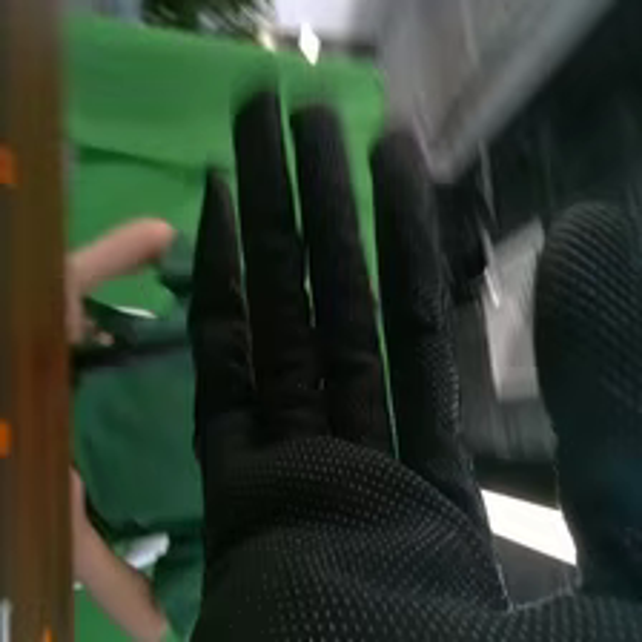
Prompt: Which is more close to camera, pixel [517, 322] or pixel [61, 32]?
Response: pixel [61, 32]

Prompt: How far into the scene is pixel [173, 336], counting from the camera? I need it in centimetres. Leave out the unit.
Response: 52

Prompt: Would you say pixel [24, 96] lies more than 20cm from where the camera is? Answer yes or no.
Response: yes

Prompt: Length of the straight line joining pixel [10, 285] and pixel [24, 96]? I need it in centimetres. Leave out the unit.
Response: 14

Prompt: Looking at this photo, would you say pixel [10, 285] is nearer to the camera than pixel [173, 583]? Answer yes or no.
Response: yes

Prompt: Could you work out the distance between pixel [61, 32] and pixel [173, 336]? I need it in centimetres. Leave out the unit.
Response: 30

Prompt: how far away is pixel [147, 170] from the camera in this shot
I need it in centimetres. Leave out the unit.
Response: 105

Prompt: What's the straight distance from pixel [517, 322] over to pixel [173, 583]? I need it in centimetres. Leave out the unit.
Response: 215

